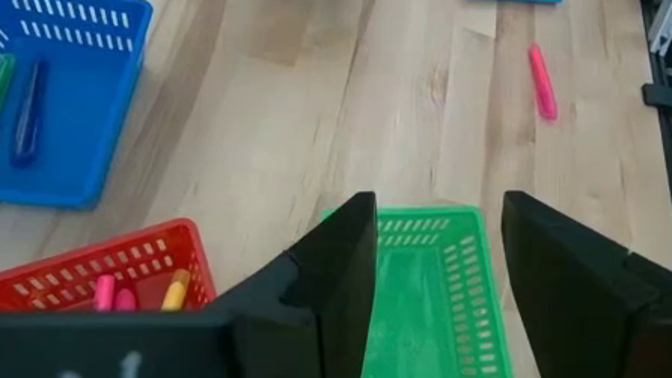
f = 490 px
[request] With sorted(objs, key=lambda o: o.x), would the red basket @ <48, 285> appear after or before a detection at the image's centre column?
[reply] before
[request] With 12 o'clock as straight ahead, which is closer to the direction of the blue basket @ <74, 27> for a viewer in front of the camera looking back at it: 3 o'clock or 9 o'clock?
[reply] 3 o'clock
